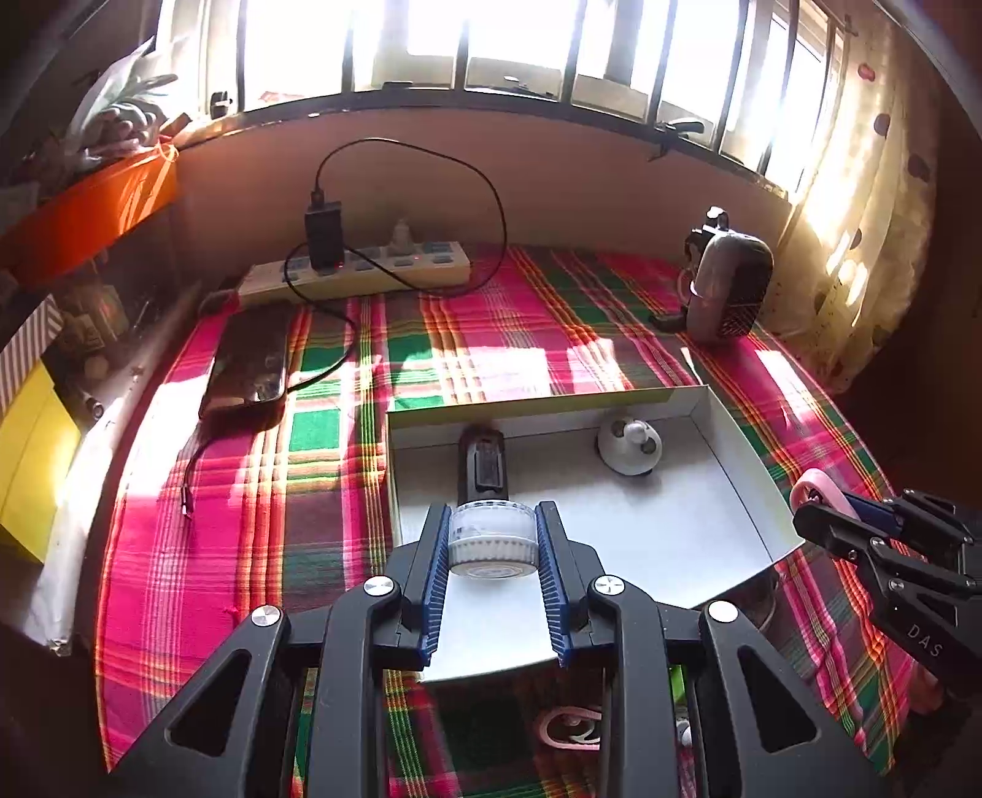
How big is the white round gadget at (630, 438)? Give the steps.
Physical size ≈ 3.8 cm
Edge pixels: (620, 474), (636, 418)
Size in the image = sqrt((636 - 620)^2 + (474 - 418)^2) = 58 px
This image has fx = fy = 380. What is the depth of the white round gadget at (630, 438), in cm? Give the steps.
Depth = focal length * physical size / size in the image = 380 * 3.8 / 58 = 24.9 cm
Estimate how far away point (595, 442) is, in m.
0.257
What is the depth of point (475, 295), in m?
0.385
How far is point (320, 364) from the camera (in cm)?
28.8
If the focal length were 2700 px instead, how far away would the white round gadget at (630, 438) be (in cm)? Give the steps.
Depth = focal length * physical size / size in the image = 2700 * 3.8 / 58 = 176.9 cm
